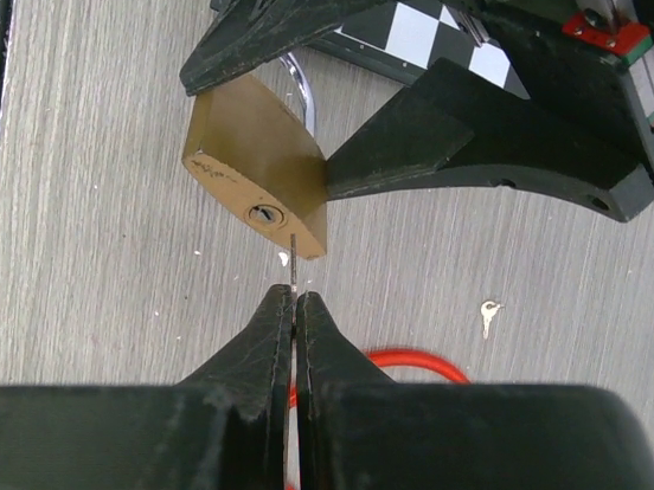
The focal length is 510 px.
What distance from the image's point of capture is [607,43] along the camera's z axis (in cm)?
11.9

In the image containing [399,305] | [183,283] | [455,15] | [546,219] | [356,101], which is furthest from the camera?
[546,219]

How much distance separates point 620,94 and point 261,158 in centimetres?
10.4

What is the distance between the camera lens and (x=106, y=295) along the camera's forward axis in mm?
330

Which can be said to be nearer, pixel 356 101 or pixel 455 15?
pixel 455 15

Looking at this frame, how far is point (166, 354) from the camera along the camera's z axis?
1.153 feet

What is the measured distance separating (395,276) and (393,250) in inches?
0.85

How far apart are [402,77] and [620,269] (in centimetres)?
31.4

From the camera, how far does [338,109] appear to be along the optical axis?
0.373 meters

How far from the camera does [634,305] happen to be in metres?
0.532

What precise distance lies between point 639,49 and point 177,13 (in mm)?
282

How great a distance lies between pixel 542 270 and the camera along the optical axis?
475 mm

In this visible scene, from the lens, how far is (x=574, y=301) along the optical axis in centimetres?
49.8

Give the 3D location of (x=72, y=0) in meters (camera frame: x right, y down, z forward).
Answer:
(-0.152, -0.146, 0.296)

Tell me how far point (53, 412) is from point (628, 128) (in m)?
0.145

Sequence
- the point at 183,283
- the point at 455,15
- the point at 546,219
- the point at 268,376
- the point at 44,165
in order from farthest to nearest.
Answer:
the point at 546,219 → the point at 183,283 → the point at 44,165 → the point at 455,15 → the point at 268,376

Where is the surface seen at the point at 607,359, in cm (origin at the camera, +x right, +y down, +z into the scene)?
(28.3, 11.6, 52.9)

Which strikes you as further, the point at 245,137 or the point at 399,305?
the point at 399,305

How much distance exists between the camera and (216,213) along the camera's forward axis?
0.350 meters

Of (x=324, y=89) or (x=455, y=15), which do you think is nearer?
(x=455, y=15)

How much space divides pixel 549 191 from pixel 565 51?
5.1 centimetres

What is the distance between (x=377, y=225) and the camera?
0.401 metres

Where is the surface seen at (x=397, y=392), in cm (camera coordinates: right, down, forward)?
(0.5, 1.0, 3.5)
